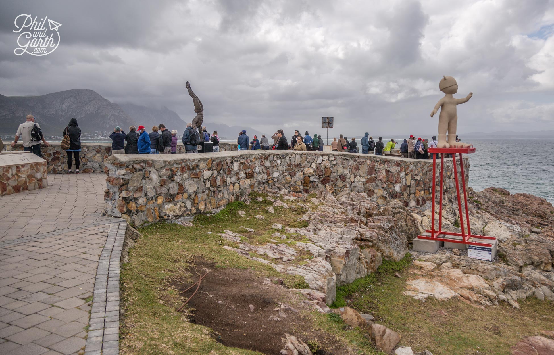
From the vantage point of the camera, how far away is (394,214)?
9523 mm

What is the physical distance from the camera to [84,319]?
311 cm

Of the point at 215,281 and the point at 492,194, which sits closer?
the point at 215,281

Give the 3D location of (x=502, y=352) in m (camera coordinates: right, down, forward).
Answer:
(2.97, 2.31, 4.75)

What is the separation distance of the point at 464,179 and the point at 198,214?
6195mm

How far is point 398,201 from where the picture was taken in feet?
34.4

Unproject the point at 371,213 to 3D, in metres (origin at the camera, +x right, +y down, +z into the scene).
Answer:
(2.51, 0.96, 9.59)

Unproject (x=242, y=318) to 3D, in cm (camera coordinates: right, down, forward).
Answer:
(-36, 148, 377)

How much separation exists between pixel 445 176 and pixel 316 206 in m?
5.51

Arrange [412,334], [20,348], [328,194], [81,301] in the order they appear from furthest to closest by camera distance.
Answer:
1. [328,194]
2. [412,334]
3. [81,301]
4. [20,348]

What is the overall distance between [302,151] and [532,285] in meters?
7.30

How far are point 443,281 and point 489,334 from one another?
1833 millimetres

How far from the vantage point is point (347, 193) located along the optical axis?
37.7 feet

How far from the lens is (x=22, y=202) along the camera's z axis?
7930 millimetres

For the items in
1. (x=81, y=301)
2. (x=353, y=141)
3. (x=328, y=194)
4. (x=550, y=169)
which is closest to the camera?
(x=81, y=301)

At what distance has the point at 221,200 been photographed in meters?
8.66

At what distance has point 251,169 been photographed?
10227 millimetres

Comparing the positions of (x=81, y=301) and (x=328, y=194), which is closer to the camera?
(x=81, y=301)

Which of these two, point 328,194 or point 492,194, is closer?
point 328,194

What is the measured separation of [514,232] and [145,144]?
11384mm

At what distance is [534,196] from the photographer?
77.9ft

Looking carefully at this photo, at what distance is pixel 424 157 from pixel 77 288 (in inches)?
649

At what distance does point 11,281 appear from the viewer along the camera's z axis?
3828mm
